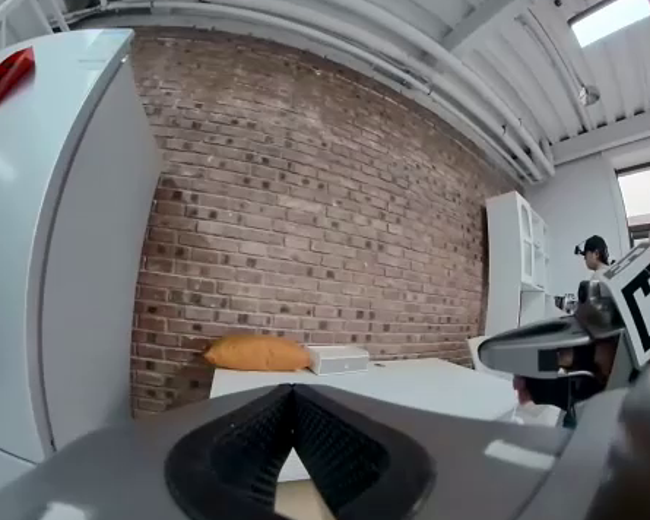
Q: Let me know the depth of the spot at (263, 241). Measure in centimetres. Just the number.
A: 91.5
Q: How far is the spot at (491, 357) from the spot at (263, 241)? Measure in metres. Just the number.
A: 0.869
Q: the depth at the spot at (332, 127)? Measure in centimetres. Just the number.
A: 115.2
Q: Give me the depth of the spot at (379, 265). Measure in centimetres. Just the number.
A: 116.4
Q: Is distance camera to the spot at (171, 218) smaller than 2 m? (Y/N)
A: Y
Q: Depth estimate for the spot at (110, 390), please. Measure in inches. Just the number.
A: 16.0
